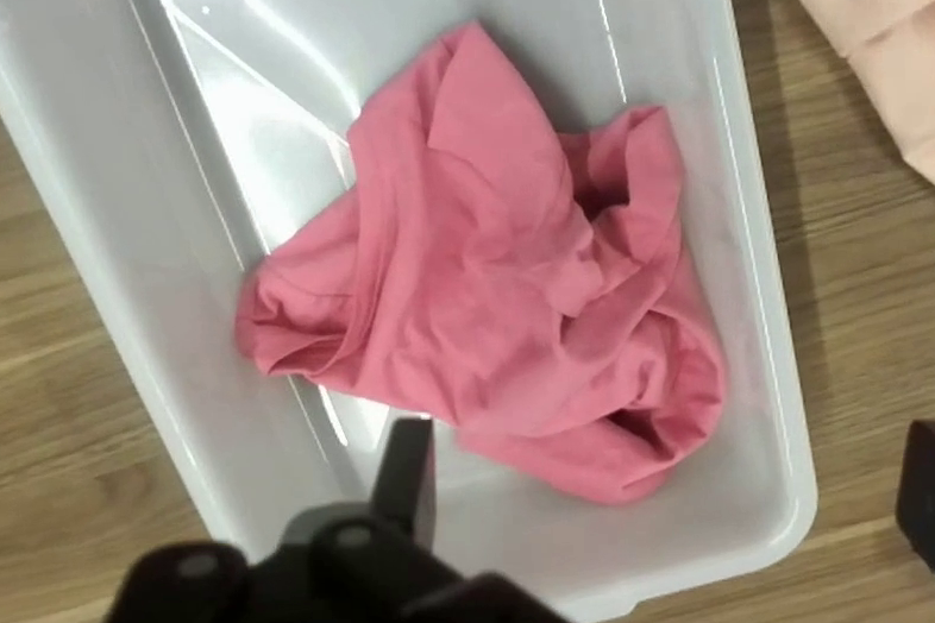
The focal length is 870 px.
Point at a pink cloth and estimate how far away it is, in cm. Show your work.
Position in the image: (479, 296)
Endpoints: (351, 191), (715, 335)
Apparent size = sqrt((715 - 351)**2 + (335 - 191)**2) = 391 px
Real size ~ 18.9 cm
Depth = focal length * real size / apparent size = 870 * 18.9 / 391 = 42.1 cm
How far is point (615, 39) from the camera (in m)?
0.411
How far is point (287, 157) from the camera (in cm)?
43.8
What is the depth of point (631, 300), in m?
0.406
